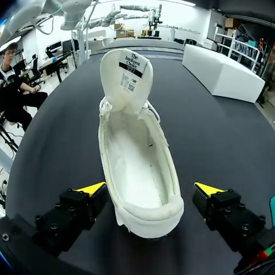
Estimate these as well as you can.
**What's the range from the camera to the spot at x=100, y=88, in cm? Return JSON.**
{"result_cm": 40}

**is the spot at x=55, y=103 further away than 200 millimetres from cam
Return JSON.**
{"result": true}

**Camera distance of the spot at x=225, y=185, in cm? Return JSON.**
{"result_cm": 17}

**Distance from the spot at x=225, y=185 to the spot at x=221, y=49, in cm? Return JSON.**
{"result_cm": 474}

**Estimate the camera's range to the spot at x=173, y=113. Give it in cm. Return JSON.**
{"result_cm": 30}

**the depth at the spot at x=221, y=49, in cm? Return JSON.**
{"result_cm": 253}

